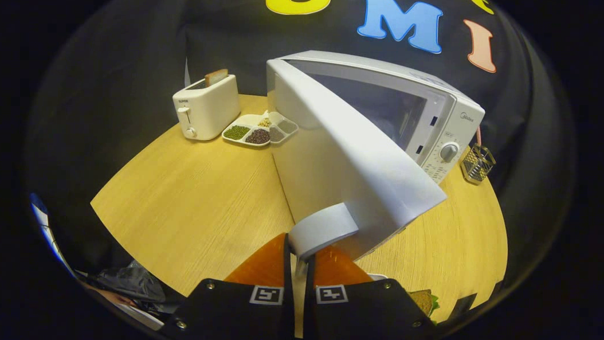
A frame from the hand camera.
How far into the scene is point x=146, y=162, counting from the camera (m)? Answer in JSON. Answer: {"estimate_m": 0.425}
Find the depth of point x=419, y=102. Give it in m. Answer in JSON. Answer: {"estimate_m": 0.284}
Along the viewing direction, how far away is point x=279, y=211 (m)? Answer in JSON. Answer: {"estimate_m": 0.328}
How far away does point x=373, y=234 sit from the point where this was shot (m)? Answer in JSON. Answer: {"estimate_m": 0.095}
Less than 0.05 m between the lens and point x=285, y=253? Answer in JSON. Answer: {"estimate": false}
Find the depth of point x=454, y=198. Give it in m. Answer in JSON. Answer: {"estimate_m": 0.341}
